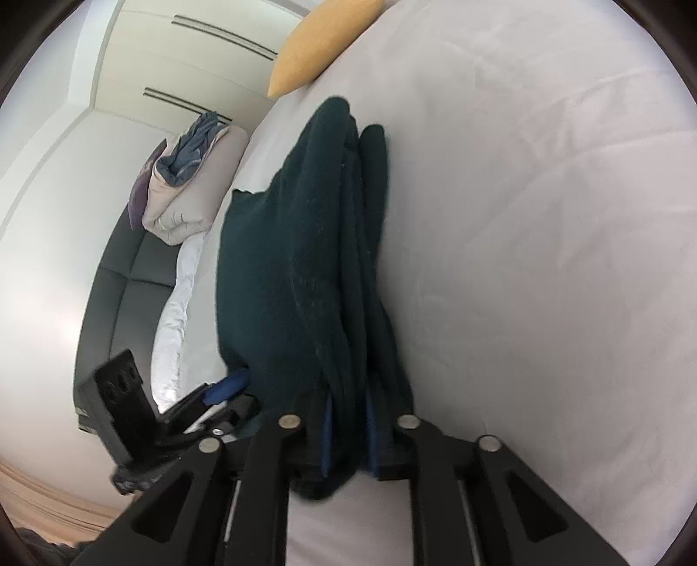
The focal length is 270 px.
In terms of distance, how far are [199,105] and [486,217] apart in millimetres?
2612

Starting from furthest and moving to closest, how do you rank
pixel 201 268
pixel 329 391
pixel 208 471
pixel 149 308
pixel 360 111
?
pixel 149 308
pixel 201 268
pixel 360 111
pixel 329 391
pixel 208 471

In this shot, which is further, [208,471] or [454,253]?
[454,253]

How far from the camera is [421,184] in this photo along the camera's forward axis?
0.125 meters

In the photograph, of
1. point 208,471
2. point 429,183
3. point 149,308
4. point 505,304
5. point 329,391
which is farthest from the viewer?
point 149,308

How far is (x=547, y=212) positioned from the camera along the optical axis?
7.1 centimetres

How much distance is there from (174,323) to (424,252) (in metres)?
1.232

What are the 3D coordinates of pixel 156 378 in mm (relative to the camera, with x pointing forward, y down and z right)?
(928, 331, -839)

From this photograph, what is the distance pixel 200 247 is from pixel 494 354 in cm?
132.5

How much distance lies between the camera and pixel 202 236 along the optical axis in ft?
3.768

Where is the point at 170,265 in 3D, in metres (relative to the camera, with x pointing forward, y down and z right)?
(1.378, -0.227, -1.082)

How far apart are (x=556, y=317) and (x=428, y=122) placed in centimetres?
13.7

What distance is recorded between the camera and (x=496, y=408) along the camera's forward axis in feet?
0.243

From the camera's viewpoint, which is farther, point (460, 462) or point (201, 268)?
point (201, 268)

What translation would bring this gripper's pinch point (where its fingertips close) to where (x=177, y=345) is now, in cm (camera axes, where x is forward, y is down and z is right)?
(83.7, 14.5, -72.1)

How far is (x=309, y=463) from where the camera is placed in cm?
6.6

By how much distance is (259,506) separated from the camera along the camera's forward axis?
4.5 centimetres

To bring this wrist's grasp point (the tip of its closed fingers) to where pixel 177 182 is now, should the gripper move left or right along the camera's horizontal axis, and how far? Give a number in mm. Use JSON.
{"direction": "left", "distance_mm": 762}

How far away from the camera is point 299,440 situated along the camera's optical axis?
76 millimetres

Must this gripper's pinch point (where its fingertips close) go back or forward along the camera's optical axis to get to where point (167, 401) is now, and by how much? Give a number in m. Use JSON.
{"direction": "forward", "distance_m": 0.722}

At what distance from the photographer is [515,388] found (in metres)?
0.069

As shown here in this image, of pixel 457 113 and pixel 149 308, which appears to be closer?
pixel 457 113

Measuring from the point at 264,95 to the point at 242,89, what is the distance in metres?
0.200

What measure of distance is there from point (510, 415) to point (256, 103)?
8.148ft

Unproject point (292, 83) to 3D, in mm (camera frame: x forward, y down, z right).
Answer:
(452, -500, -128)

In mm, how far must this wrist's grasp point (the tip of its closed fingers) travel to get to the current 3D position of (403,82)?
241

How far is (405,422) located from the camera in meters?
0.078
